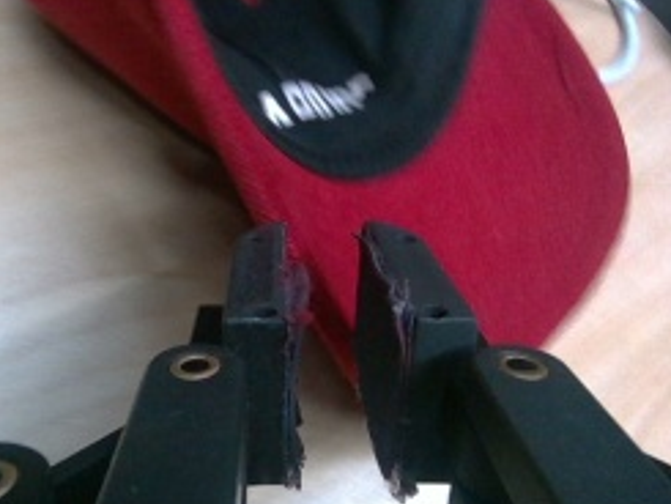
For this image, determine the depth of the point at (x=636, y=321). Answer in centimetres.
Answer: 22.4 cm from the camera.
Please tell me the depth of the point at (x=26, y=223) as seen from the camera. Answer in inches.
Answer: Roughly 6.0 in.
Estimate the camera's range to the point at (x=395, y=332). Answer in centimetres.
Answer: It's 8.4 cm away.
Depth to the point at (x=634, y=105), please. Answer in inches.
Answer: About 11.8 in.
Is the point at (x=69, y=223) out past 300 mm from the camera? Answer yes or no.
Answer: No.
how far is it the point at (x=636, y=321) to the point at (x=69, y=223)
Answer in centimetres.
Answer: My estimate is 19.5 cm.
